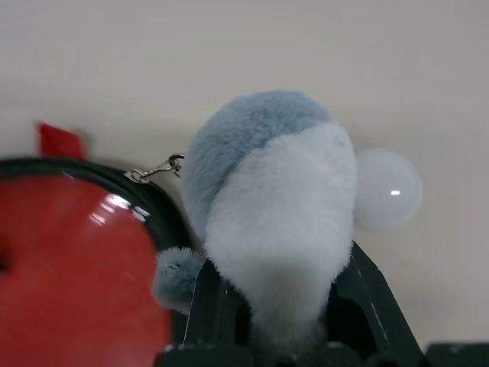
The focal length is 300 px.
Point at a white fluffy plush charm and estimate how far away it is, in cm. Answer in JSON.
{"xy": [269, 176], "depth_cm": 6.2}
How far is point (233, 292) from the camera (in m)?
0.06
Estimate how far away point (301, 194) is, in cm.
6.1
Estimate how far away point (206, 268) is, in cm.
6.9
